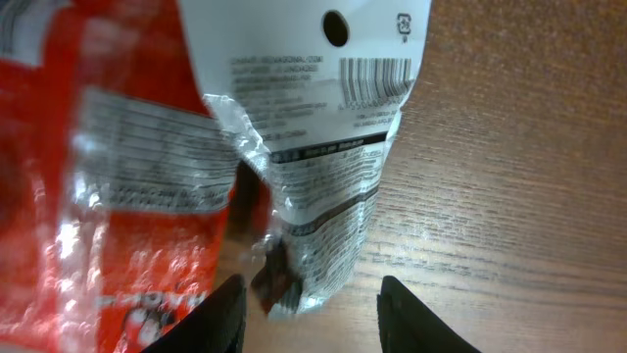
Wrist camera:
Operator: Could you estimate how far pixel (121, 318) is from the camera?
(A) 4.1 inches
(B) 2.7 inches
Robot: (A)
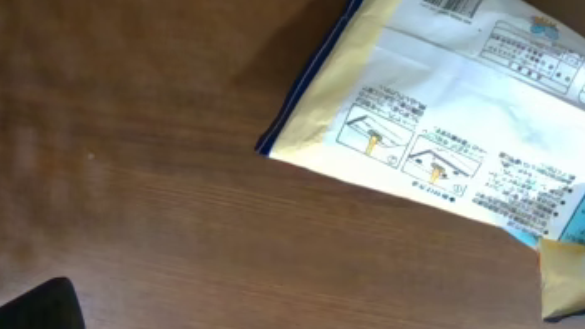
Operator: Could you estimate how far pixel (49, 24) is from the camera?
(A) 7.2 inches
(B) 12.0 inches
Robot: (B)
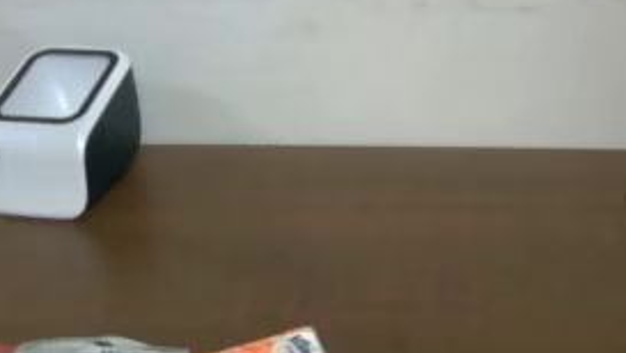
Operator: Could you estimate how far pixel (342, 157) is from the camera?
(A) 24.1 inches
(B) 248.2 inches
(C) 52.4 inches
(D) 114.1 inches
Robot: (A)
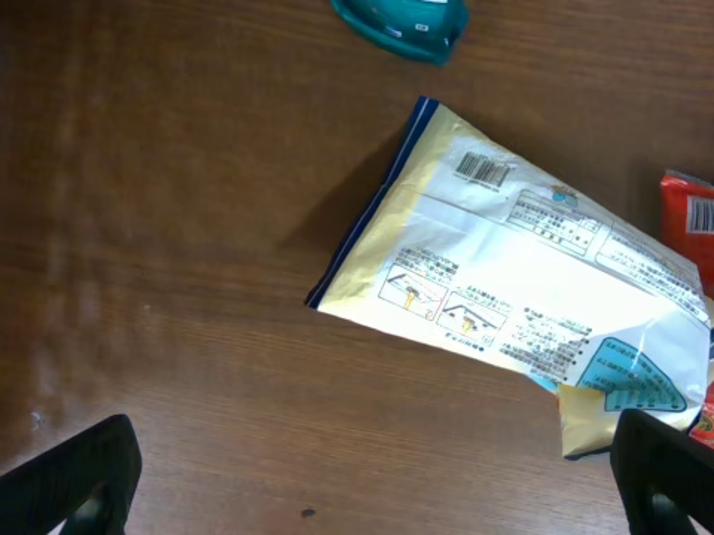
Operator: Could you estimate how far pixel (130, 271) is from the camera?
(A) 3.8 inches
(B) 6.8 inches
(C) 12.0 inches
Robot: (C)
